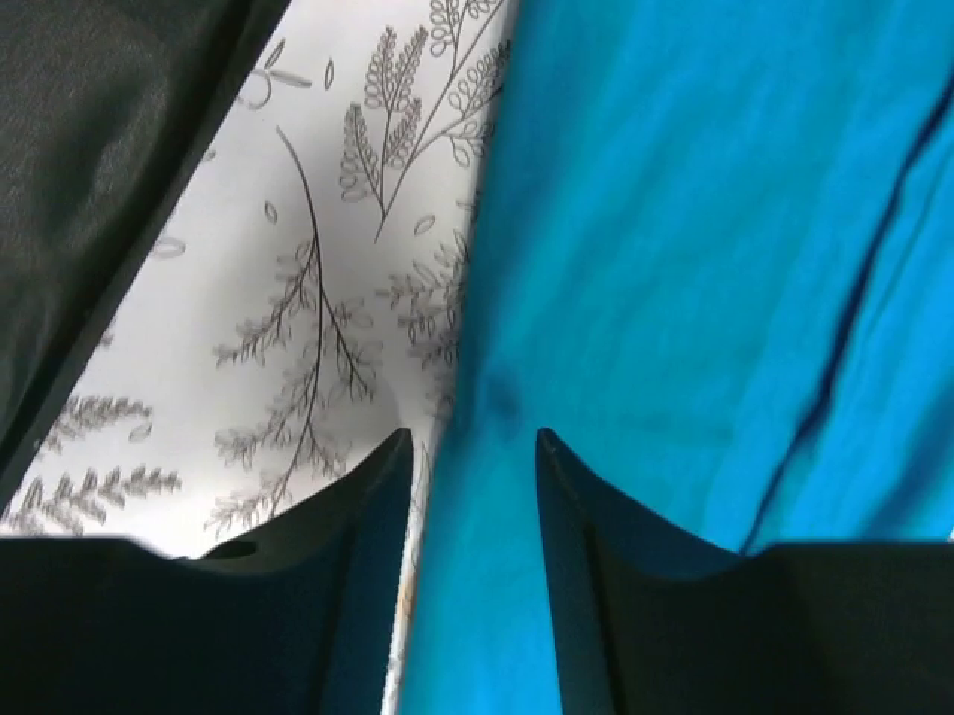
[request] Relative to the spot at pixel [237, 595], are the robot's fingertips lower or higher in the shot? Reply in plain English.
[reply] In the shot, the robot's fingertips appear higher than the spot at pixel [237, 595].
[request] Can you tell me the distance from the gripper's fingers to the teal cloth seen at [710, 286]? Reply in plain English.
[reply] Estimated at 8.1cm.
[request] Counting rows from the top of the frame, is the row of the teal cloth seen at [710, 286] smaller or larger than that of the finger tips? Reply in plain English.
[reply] The row number is smaller for the teal cloth seen at [710, 286].
